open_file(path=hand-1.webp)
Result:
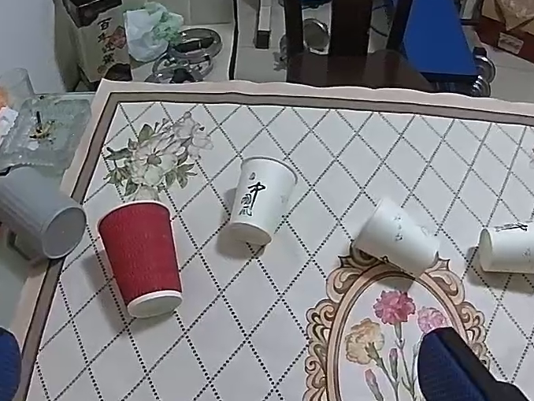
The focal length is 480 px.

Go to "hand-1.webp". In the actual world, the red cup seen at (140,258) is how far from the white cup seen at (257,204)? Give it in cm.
That's roughly 14.7 centimetres.
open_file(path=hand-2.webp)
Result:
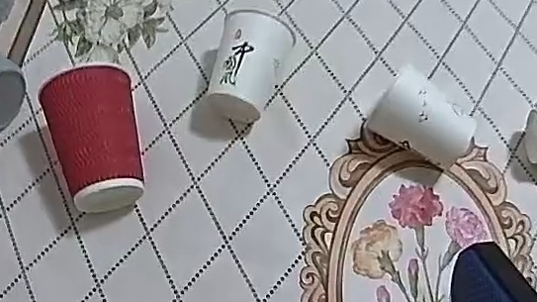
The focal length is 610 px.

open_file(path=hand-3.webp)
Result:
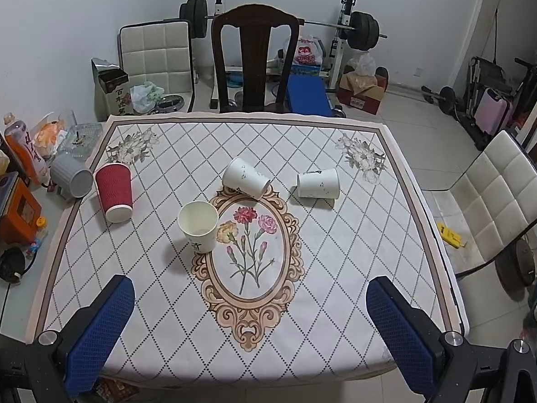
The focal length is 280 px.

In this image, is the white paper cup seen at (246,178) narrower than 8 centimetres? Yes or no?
Yes
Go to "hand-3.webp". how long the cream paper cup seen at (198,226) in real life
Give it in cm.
About 9.8 centimetres.
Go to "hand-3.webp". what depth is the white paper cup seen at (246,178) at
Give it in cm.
I'd say 59.1 centimetres.
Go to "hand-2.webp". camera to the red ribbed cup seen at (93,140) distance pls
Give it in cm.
Maybe 49.6 centimetres.
